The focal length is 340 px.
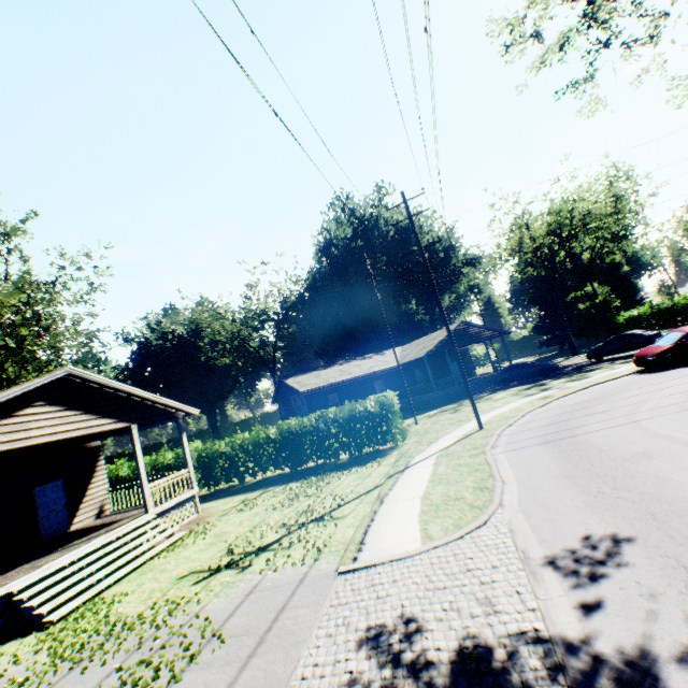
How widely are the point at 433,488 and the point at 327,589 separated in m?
4.39

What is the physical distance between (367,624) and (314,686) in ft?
3.55

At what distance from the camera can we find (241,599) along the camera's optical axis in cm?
692

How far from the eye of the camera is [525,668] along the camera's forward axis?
145 inches

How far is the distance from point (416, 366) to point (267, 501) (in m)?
24.8

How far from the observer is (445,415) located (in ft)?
73.5

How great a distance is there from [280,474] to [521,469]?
1345cm

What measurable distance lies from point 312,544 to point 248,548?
2.23 metres

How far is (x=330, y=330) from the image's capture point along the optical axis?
47000mm

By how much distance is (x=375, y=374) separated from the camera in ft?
111

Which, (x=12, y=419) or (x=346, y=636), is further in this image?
(x=12, y=419)

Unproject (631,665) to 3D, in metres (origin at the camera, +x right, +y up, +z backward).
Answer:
(2.84, -3.18, -3.39)

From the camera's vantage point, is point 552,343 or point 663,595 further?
point 552,343

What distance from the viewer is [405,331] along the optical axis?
155 feet

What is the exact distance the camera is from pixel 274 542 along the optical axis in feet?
31.0

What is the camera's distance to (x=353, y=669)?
14.2ft

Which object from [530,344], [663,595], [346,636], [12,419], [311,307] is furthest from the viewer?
[530,344]

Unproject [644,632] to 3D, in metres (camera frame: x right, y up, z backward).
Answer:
(3.23, -3.10, -3.70)

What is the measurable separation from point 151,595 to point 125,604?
580mm

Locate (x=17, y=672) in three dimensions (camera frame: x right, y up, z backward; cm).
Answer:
(-629, -633, -663)

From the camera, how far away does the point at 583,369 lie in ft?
85.4

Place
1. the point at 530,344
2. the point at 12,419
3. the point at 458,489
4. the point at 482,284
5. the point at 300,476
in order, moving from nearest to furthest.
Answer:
1. the point at 458,489
2. the point at 12,419
3. the point at 300,476
4. the point at 482,284
5. the point at 530,344

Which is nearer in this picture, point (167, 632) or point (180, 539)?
point (167, 632)
